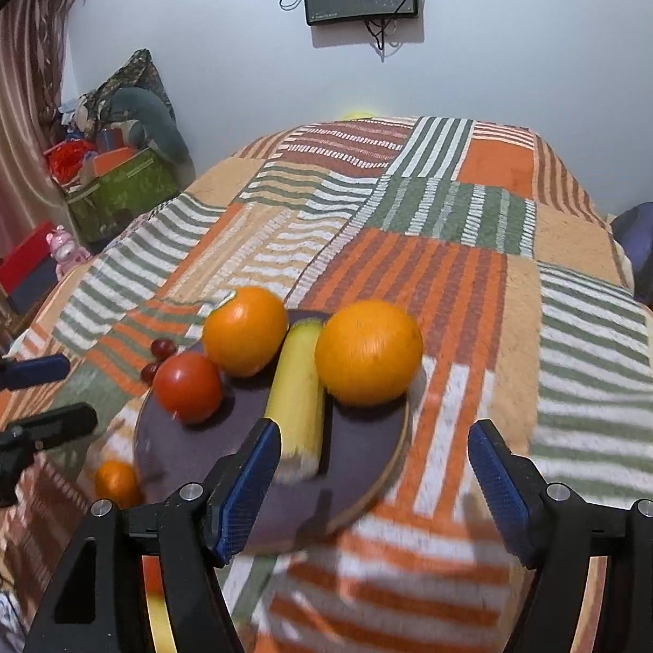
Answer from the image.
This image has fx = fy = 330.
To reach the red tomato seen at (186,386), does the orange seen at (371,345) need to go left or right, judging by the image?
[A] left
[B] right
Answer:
A
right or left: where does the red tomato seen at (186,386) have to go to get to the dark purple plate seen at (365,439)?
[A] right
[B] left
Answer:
A
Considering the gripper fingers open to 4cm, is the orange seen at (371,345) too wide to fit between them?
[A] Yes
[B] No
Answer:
A
